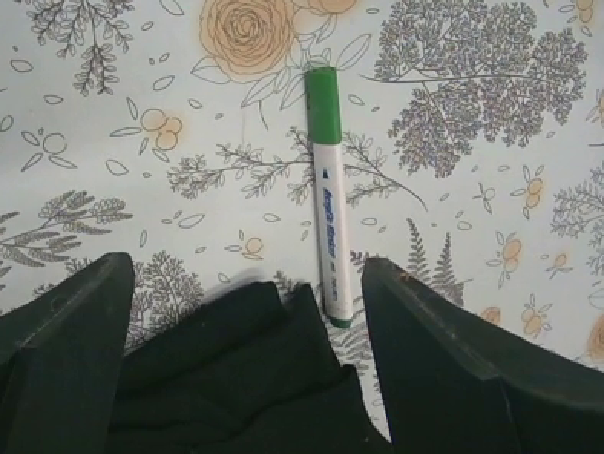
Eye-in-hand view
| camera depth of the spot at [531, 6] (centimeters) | 28.6 |
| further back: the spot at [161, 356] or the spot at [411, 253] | spot at [411, 253] |
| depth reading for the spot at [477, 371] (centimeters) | 8.1 |
